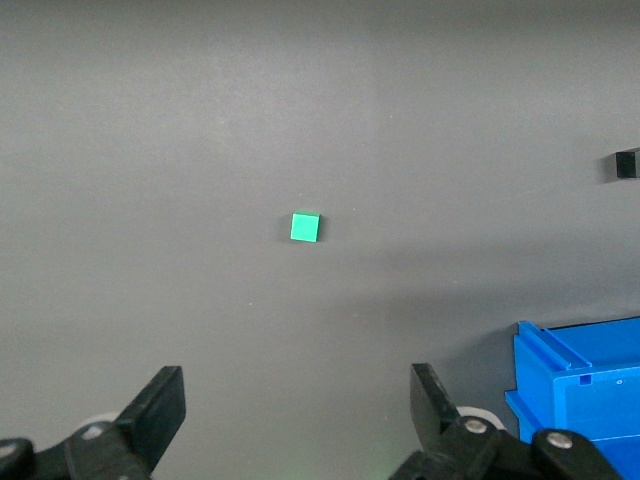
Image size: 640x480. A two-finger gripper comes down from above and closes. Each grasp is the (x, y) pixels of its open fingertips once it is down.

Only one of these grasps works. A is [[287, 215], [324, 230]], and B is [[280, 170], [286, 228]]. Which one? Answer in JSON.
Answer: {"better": "A", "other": "finger_hits_object"}

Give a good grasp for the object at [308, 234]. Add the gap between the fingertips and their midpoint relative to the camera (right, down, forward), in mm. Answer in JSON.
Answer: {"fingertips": [[286, 222], [325, 227]], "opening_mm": 56, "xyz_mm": [-25, -27, 557]}

